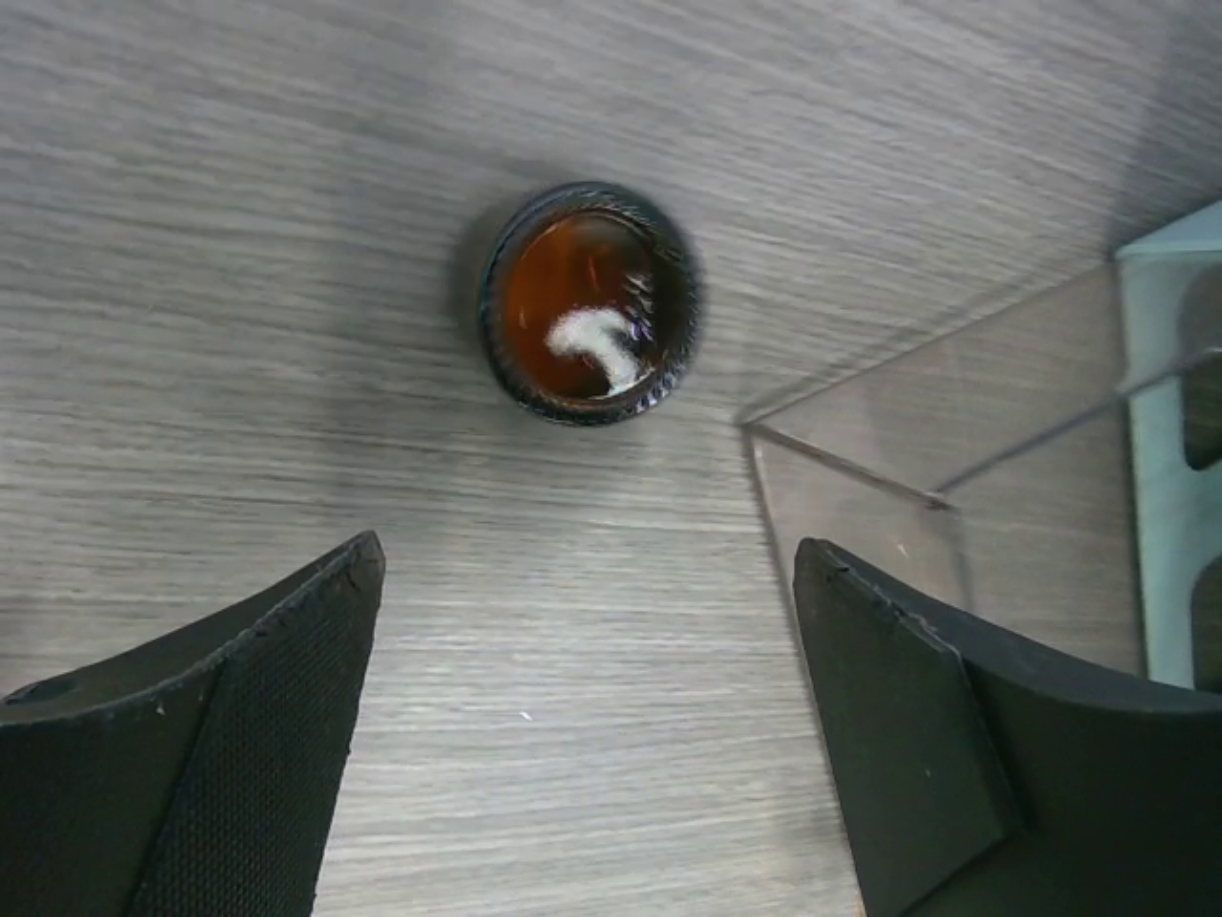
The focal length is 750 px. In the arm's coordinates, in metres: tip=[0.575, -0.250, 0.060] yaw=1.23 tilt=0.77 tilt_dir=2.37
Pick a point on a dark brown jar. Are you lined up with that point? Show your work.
Dark brown jar: at (587, 277)
Where the gripper would land if lowered straight down: (544, 514)
Offset right in the image ≈ 0.006 m
Offset up in the image ≈ 0.054 m
Image right, in the arm's axes = (cos(yaw), sin(yaw)) = (cos(1.23), sin(1.23)) = (0.334, 0.942)
Image up, in the arm's axes = (-sin(yaw), cos(yaw)) = (-0.942, 0.334)
Move = offset right × image right + offset up × image up = 0.006 × (0.334, 0.942) + 0.054 × (-0.942, 0.334) = (-0.049, 0.024) m
Goal = tip + move = (0.575, -0.250) + (-0.049, 0.024) = (0.526, -0.226) m
Length of the move = √((-0.049)² + 0.024²) = 0.055 m
Lined up (within 0.02 m)? 0.055 ≥ 0.02, so no
